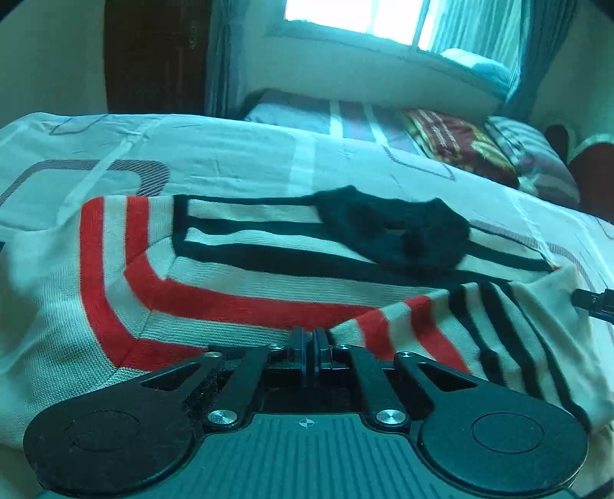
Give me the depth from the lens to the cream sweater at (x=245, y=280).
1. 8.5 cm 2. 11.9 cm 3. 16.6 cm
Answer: 3.
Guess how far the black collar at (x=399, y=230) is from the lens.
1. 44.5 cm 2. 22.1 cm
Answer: 2.
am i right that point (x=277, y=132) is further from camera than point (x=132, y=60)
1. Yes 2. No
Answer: 2.
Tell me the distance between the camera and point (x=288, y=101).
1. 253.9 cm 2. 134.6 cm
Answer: 2.
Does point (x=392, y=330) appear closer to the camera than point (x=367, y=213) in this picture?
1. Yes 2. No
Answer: 1.
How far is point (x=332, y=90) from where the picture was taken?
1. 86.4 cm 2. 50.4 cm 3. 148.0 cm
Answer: 3.
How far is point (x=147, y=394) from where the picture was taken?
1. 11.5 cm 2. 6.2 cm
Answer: 2.
